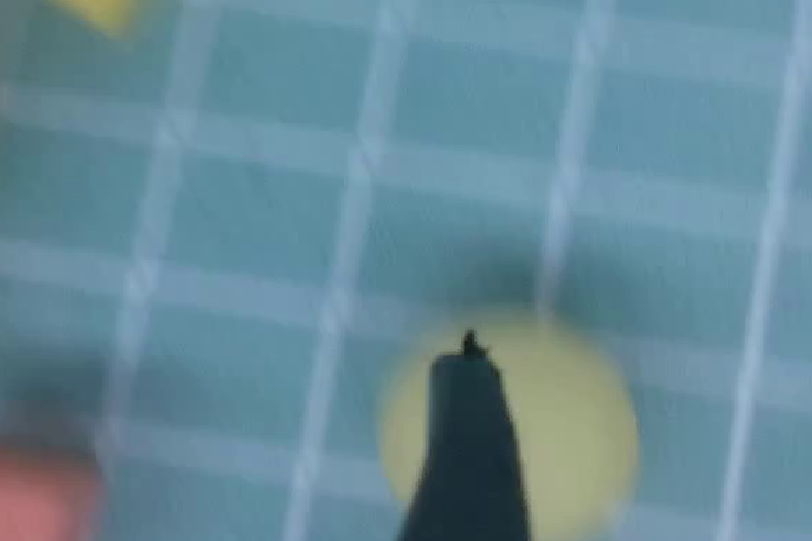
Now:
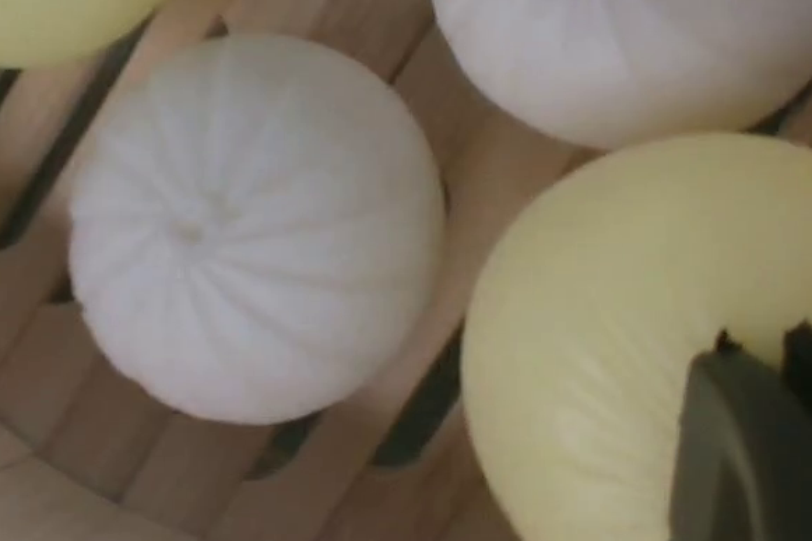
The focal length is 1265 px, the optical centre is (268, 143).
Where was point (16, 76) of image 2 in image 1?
out of view
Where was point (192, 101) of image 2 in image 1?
out of view
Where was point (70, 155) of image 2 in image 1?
out of view
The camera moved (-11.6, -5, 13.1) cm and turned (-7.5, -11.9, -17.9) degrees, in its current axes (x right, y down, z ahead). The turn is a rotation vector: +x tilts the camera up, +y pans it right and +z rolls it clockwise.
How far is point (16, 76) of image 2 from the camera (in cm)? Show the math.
Same point in image 1: out of view, so can't triangulate
Depth by eye ≈ 20.4 cm
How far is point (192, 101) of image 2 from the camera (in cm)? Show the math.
Same point in image 1: out of view, so can't triangulate
Depth by eye ≈ 16.1 cm
